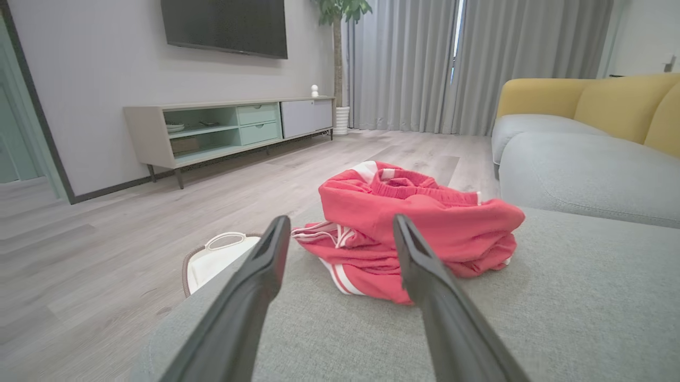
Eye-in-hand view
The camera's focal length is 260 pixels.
- more distant: the low TV cabinet near <228, 128> or the spot at pixel <352, 226>: the low TV cabinet near <228, 128>
- closer: the spot at pixel <529, 38> or the spot at pixel <392, 103>: the spot at pixel <529, 38>
- front-most of the spot at pixel <612, 44>, the spot at pixel <216, 138>: the spot at pixel <216, 138>
- depth order the spot at pixel <522, 278> vs the spot at pixel <470, 145> - farther: the spot at pixel <470, 145>
